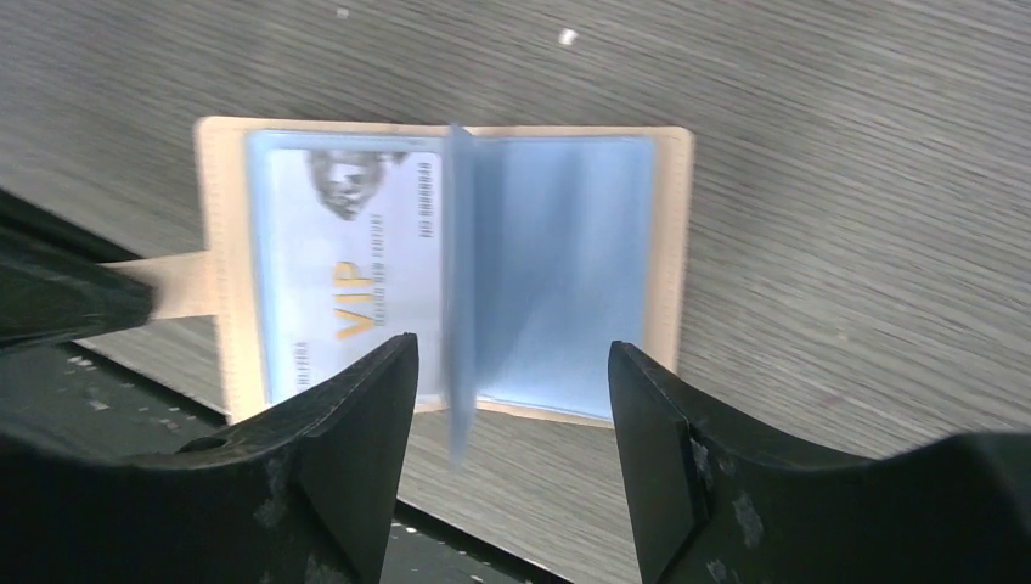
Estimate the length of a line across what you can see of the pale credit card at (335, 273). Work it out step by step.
Actual size ≈ 5.7 cm
Opposite edges: (259, 276), (441, 270)
Apparent size = √((441 − 259)² + (276 − 270)²) = 182 px
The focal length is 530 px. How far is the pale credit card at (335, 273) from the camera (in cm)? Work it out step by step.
Distance from the camera = focal length × actual size ÷ apparent size = 530 × 5.7 ÷ 182 = 16.6 cm
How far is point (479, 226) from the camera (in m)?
0.18
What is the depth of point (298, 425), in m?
0.08
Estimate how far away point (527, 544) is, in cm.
21.3
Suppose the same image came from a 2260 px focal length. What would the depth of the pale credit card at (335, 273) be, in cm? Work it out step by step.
Distance from the camera = focal length × actual size ÷ apparent size = 2260 × 5.7 ÷ 182 = 70.8 cm
